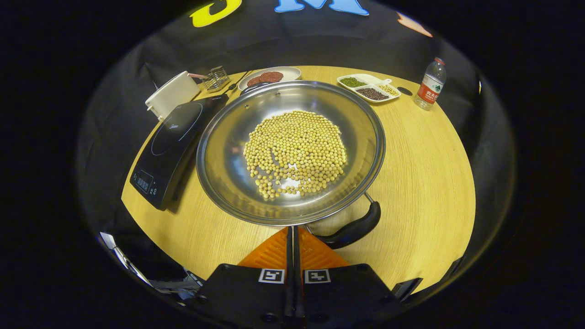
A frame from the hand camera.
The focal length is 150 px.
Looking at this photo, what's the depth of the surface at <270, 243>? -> about 11.0 centimeters
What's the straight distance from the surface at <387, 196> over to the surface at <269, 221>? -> about 17.8 centimeters
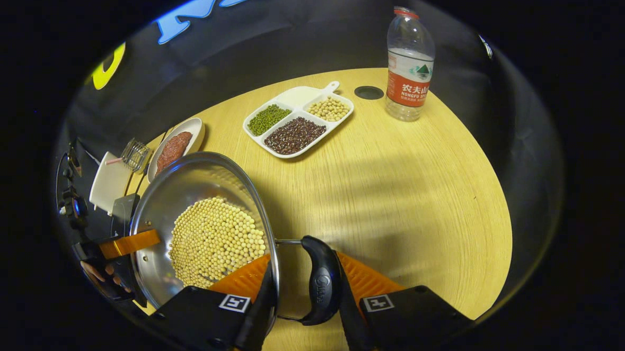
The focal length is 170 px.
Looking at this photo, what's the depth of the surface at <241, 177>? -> about 14.0 centimeters
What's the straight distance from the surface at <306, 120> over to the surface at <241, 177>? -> about 16.4 centimeters
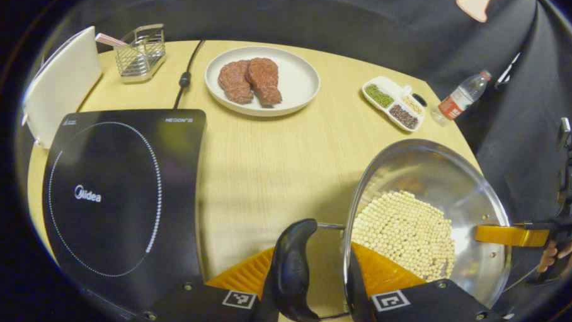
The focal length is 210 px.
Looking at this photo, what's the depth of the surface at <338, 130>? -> about 34.3 centimeters
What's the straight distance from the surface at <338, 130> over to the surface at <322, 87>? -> about 13.2 centimeters
